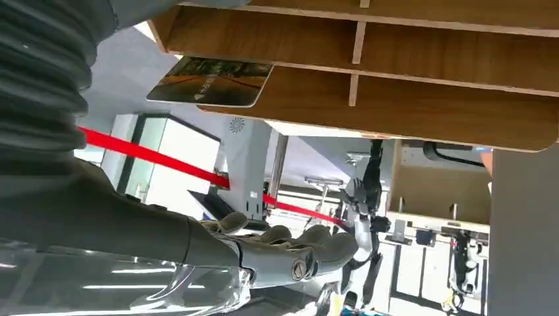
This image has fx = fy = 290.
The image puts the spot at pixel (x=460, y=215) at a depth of 7.4 ft.
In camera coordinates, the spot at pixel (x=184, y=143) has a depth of 11.7 ft.
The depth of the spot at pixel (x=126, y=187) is 11.0 ft.
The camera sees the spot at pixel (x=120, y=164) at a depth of 11.5 ft.
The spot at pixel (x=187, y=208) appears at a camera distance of 12.0 ft.
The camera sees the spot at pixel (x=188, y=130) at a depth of 11.8 ft.
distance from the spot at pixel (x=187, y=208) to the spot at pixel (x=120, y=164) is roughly 3.2 ft
